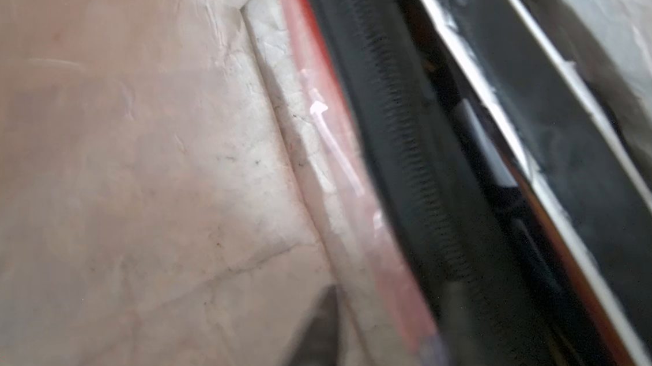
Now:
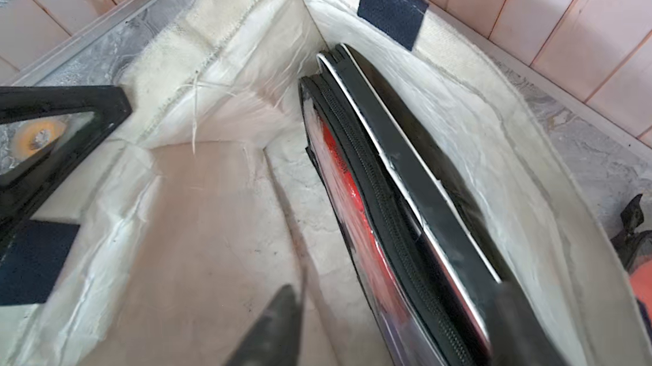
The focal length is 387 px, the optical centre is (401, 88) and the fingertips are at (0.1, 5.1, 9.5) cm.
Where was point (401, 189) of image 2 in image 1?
[461, 69]
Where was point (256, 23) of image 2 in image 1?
out of view
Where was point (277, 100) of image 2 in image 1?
out of view
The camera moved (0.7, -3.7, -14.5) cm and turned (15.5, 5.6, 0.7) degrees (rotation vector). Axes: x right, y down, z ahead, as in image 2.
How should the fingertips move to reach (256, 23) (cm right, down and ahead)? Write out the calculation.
In image 1: out of view, so can't triangulate
Depth by eye ~ 22.2 cm
Right of the camera ~ -8.3 cm
Down from the camera ~ -3.5 cm
From the fingertips = (right, down, depth) - fingertips = (-8.3, -3.5, 22.2) - (0.1, 5.1, 9.5) = (-8.4, -8.6, 12.7) cm
Between the fingers? no
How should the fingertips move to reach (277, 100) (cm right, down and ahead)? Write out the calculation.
In image 1: out of view, so can't triangulate
Depth by eye ~ 29.1 cm
Right of the camera = (x - centre x) * depth / focal length = (277 - 401) * 29.1 / 387 = -9.3 cm
Down from the camera = (y - centre y) * depth / focal length = (100 - 88) * 29.1 / 387 = 0.9 cm
From the fingertips = (right, down, depth) - fingertips = (-9.3, 0.9, 29.1) - (0.1, 5.1, 9.5) = (-9.4, -4.2, 19.6) cm
Between the fingers? no
